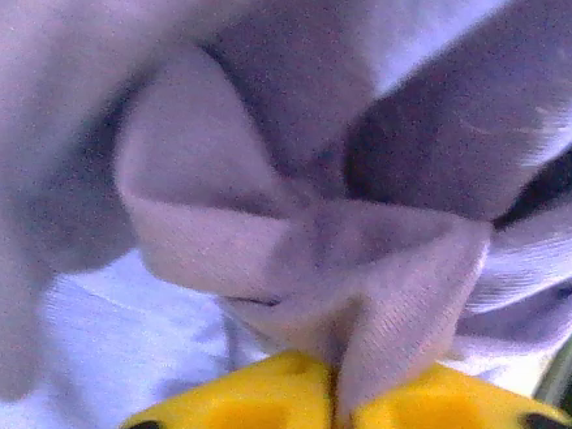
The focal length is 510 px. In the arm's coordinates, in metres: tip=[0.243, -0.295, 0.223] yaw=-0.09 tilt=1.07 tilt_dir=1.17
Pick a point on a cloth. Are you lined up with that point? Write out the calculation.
Cloth: pixel (471, 108)
Going straight down, the gripper lands at: (342, 364)
Offset right in the picture ≈ -0.002 m
Offset up in the picture ≈ 0.029 m
Picture right, in the arm's axes = (cos(yaw), sin(yaw)) = (cos(-0.09), sin(-0.09)) = (0.996, -0.090)
Picture up, in the arm's axes = (-sin(yaw), cos(yaw)) = (0.090, 0.996)
Move = offset right × picture right + offset up × picture up = -0.002 × (0.996, -0.090) + 0.029 × (0.090, 0.996) = (0.001, 0.029) m
Goal = tip + move = (0.243, -0.295) + (0.001, 0.029) = (0.244, -0.266) m
Distance to move = √(0.001² + 0.029²) = 0.029 m
Lined up (within 0.02 m)? 0.029 ≥ 0.02, so no
